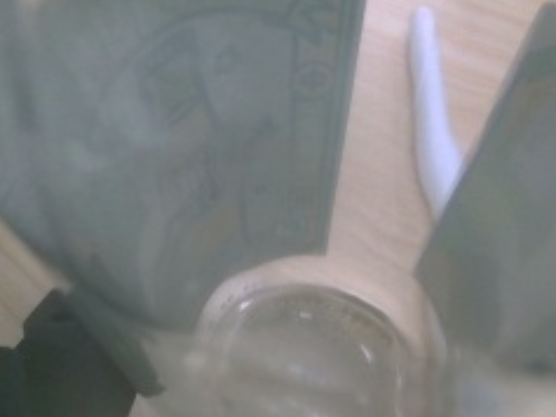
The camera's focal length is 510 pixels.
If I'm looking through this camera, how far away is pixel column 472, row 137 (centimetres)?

Approximately 18.2 centimetres.

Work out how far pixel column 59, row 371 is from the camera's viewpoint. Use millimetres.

Approximately 70 millimetres.

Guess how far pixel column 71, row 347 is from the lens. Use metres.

Approximately 0.073 metres.

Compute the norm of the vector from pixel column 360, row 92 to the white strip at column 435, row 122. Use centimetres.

Approximately 3.1 centimetres.

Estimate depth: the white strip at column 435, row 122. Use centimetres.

Approximately 18.6 centimetres.

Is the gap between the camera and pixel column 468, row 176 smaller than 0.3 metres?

Yes.

